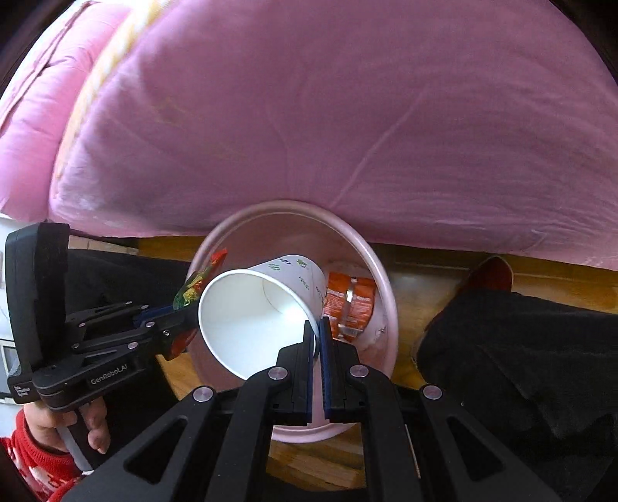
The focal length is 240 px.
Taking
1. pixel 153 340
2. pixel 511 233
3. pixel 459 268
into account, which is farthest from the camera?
pixel 459 268

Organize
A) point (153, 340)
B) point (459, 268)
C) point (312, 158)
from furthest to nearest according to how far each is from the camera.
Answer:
point (459, 268) → point (312, 158) → point (153, 340)

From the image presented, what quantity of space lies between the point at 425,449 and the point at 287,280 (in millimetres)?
97

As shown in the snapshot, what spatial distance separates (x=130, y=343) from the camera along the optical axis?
101mm

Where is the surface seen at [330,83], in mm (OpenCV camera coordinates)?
(8, -78, 80)

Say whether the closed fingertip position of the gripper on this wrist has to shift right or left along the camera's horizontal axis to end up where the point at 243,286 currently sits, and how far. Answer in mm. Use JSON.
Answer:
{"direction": "left", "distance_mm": 49}

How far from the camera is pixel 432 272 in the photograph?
427mm

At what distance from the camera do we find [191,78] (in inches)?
2.98

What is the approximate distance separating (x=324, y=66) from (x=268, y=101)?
3.6 cm

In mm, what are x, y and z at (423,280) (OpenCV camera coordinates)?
(220, 30, 433)

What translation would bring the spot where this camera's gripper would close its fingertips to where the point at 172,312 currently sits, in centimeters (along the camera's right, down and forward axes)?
(-10.3, -0.2, 2.2)

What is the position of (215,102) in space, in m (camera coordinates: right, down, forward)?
(-0.050, -0.086, 0.095)

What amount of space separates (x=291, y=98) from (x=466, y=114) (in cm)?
8.3

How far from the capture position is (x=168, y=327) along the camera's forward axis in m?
0.134

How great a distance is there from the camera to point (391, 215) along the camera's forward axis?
0.693 ft

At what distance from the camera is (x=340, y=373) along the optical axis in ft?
0.261

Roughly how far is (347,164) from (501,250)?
0.226 metres

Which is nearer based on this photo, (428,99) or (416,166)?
(428,99)

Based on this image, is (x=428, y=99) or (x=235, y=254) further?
(x=235, y=254)

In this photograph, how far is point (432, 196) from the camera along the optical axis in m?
0.159

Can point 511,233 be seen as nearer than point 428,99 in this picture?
No

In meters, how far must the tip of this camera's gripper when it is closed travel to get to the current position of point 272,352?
0.041

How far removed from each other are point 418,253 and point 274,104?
0.416 metres

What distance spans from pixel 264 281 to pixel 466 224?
0.616ft

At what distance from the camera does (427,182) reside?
0.142 metres

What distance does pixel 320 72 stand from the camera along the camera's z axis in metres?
0.074

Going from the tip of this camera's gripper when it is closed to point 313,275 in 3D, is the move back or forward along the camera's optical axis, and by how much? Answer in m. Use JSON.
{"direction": "forward", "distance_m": 0.025}
